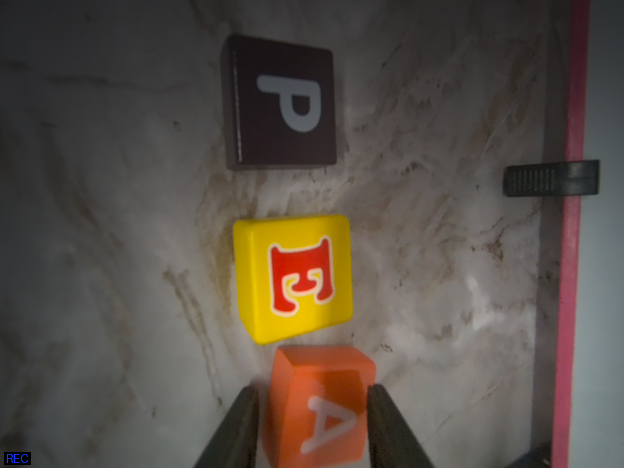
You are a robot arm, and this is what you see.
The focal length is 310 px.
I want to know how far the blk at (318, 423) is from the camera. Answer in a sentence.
It's about 92 millimeters away.
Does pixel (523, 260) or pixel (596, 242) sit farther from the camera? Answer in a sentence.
My answer is pixel (523, 260).
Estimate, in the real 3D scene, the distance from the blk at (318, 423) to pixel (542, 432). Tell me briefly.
About 154 millimeters.
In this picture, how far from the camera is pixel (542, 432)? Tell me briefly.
Estimated at 171 millimeters.
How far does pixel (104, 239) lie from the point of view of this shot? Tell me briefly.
82 millimeters from the camera.
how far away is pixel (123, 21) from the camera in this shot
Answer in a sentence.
I'd estimate 80 millimeters.
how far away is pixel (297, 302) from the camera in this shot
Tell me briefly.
84 millimeters.
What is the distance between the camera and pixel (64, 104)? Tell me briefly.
Close to 76 millimeters.
